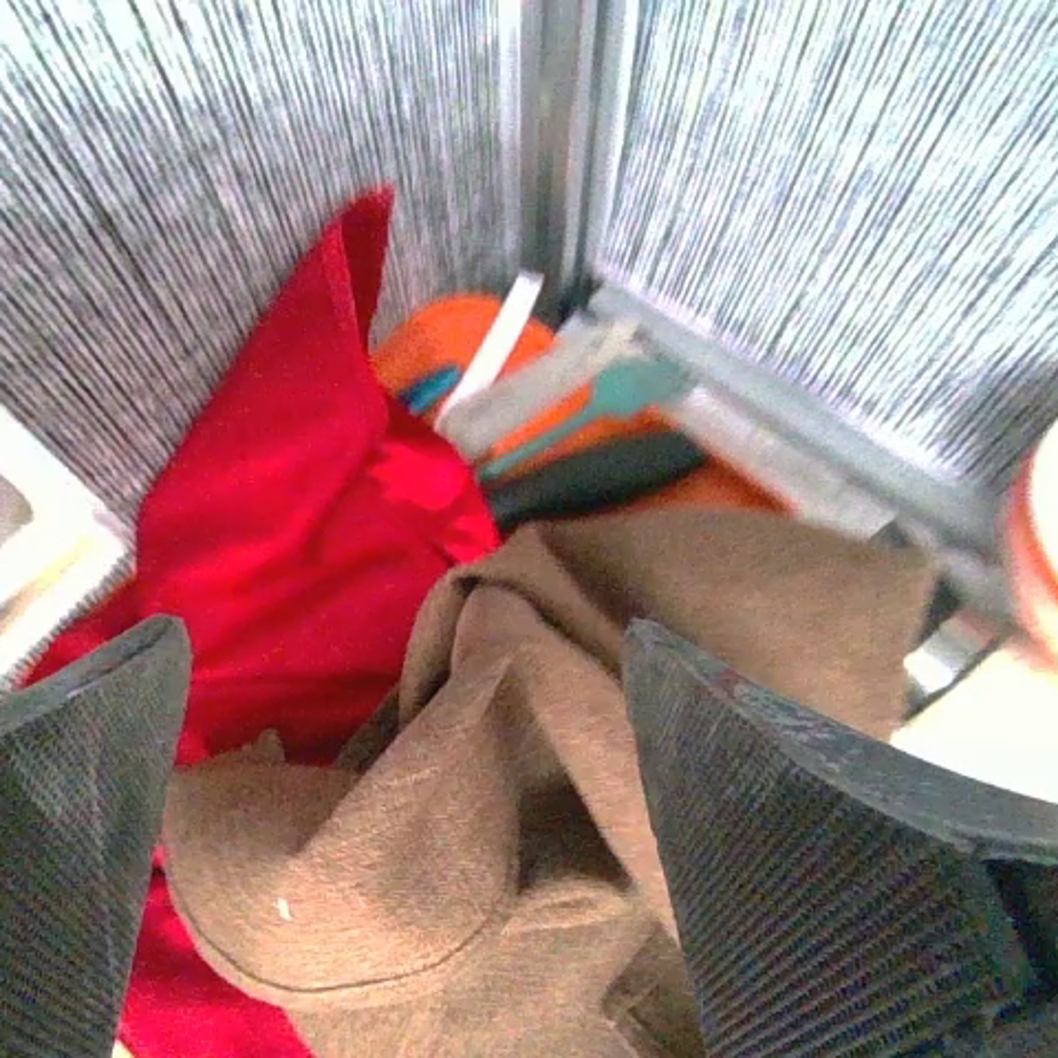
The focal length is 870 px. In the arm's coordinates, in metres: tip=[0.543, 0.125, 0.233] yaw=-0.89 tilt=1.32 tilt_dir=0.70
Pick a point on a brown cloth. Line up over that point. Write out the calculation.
Brown cloth: pixel (452, 891)
Where the gripper would land: (407, 718)
Offset right in the image ≈ 0.008 m
Offset up in the image ≈ -0.036 m
Image right, in the arm's axes = (cos(yaw), sin(yaw)) = (cos(-0.89), sin(-0.89)) = (0.629, -0.777)
Image up, in the arm's axes = (-sin(yaw), cos(yaw)) = (0.777, 0.629)
Move = offset right × image right + offset up × image up = 0.008 × (0.629, -0.777) + (-0.036) × (0.777, 0.629) = (-0.023, -0.029) m
New position = tip + move = (0.543, 0.125) + (-0.023, -0.029) = (0.520, 0.096) m
Distance to move = √((-0.023)² + (-0.029)²) = 0.037 m
Lined up before moving (within 0.02 m)? 0.037 ≥ 0.02, so no
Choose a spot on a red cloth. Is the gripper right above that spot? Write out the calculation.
Red cloth: pixel (303, 523)
Where the gripper would land: (407, 718)
Offset right in the image ≈ -0.053 m
Offset up in the image ≈ 0.108 m
Image right, in the arm's axes = (cos(yaw), sin(yaw)) = (cos(-0.89), sin(-0.89)) = (0.629, -0.777)
Image up, in the arm's axes = (-sin(yaw), cos(yaw)) = (0.777, 0.629)
Move = offset right × image right + offset up × image up = -0.053 × (0.629, -0.777) + 0.108 × (0.777, 0.629) = (0.051, 0.109) m
New position = tip + move = (0.543, 0.125) + (0.051, 0.109) = (0.594, 0.234) m
Distance to move = √(0.051² + 0.109²) = 0.120 m
Lined up (within 0.02 m)? 0.120 ≥ 0.02, so no
